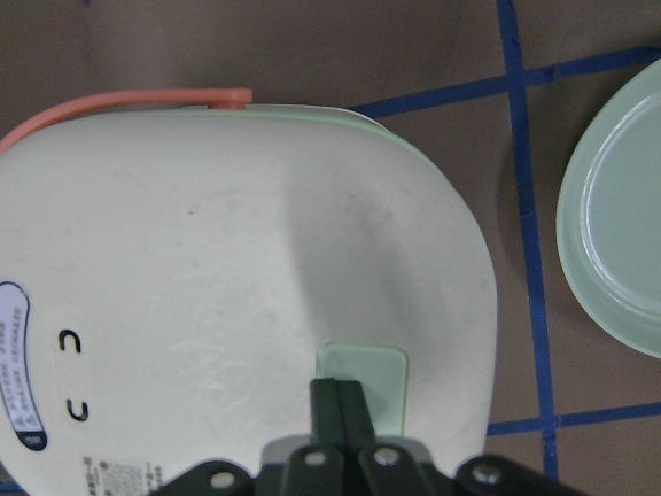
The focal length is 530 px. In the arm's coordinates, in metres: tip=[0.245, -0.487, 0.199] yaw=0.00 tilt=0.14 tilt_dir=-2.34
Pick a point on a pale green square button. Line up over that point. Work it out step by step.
Pale green square button: pixel (382, 377)
Spot straight below the gripper: (345, 250)
Gap right in the picture ≈ 0.014 m
Gap up in the picture ≈ 0.010 m (measured in the arm's xy plane; from this camera angle, the point appears below the landing spot)
Picture right, in the arm's axes = (cos(yaw), sin(yaw)) = (cos(0.00), sin(0.00)) = (1.000, 0.000)
Picture up, in the arm's axes = (-sin(yaw), cos(yaw)) = (0.000, 1.000)
Move = gap right × picture right + gap up × picture up = 0.014 × (1.000, 0.000) + 0.010 × (0.000, 1.000) = (0.014, 0.010) m
Goal = tip + move = (0.245, -0.487) + (0.014, 0.010) = (0.259, -0.477) m
Length of the move = √(0.014² + 0.010²) = 0.017 m
Lined up before the move (within 0.02 m)? 0.017 < 0.02, so yes
